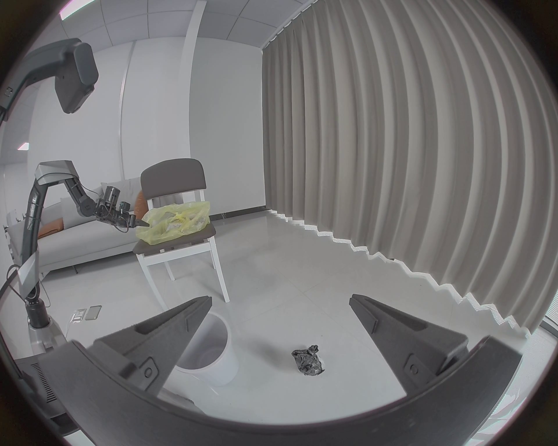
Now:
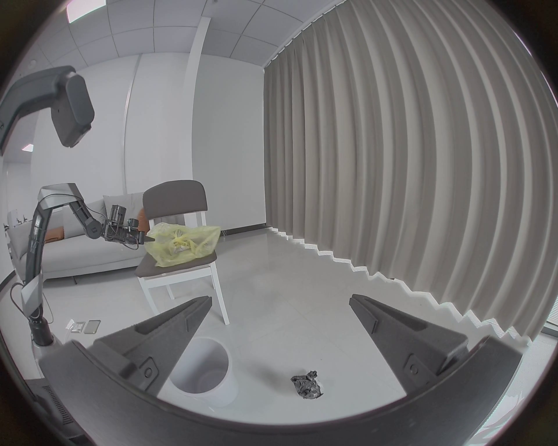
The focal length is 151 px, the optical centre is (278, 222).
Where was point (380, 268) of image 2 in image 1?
[381, 249]
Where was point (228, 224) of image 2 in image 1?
[228, 207]
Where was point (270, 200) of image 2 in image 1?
[269, 182]
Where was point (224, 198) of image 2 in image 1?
[223, 181]
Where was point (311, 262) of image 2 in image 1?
[310, 243]
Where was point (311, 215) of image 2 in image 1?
[311, 196]
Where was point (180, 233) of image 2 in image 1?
[178, 211]
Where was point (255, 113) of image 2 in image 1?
[253, 94]
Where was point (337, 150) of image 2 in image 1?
[337, 130]
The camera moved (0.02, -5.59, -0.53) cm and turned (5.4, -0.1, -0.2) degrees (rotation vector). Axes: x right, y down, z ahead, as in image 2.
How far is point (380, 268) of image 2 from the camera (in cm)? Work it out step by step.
In image 1: (381, 249)
Lens distortion: too large to triangulate
Estimated depth: about 108.0 cm
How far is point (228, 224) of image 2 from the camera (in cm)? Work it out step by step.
In image 1: (228, 207)
Lens distortion: small
With the camera's turn undone = (228, 207) rotated by (-5.4, 0.1, 0.2) degrees = (229, 221)
Disparity in y = 221 - 224 = -3 px, too small to triangulate
Estimated depth: about 224.2 cm
